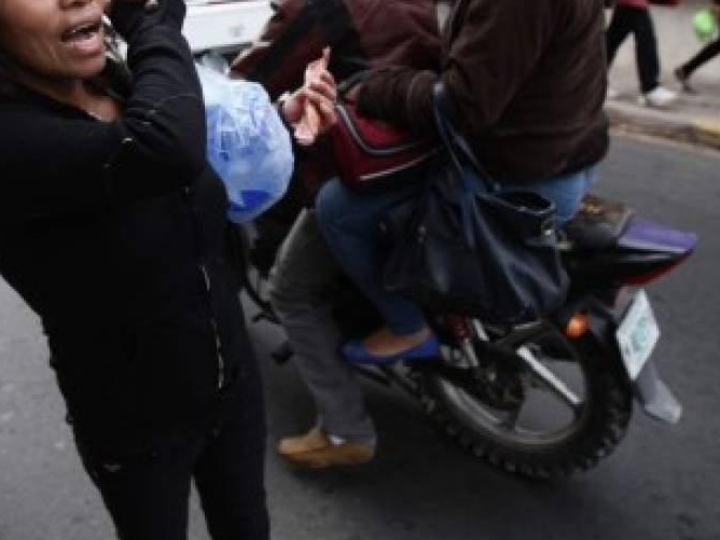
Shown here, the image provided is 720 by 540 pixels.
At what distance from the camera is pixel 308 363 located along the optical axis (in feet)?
7.96

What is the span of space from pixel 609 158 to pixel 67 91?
4.85 metres

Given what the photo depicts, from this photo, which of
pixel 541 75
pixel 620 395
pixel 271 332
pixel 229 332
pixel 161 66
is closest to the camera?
pixel 161 66

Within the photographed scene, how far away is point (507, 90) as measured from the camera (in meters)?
1.67

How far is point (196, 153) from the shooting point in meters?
1.15

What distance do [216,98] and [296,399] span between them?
1789 mm

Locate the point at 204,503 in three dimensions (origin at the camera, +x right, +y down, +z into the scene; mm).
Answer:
(-341, 505, 1672)

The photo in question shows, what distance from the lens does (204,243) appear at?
130cm

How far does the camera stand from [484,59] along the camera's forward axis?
1630 mm

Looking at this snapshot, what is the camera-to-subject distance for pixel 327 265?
7.56 ft

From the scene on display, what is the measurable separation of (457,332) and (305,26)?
105 cm

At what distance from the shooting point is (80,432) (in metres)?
1.43

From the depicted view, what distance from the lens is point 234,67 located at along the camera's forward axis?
1.98 meters

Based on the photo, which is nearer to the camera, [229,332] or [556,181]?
[229,332]

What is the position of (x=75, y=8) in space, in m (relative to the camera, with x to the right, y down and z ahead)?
(-0.44, -0.41, 1.11)

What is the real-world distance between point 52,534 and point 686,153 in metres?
5.04

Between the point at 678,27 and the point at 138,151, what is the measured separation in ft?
26.8

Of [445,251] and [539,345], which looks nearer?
[445,251]

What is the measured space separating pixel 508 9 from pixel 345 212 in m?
0.72

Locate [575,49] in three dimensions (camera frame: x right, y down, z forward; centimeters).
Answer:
(51, -52, 173)

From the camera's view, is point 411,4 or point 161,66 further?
point 411,4

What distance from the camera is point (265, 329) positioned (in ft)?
11.1

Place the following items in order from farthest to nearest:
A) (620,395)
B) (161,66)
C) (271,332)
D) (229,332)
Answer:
1. (271,332)
2. (620,395)
3. (229,332)
4. (161,66)
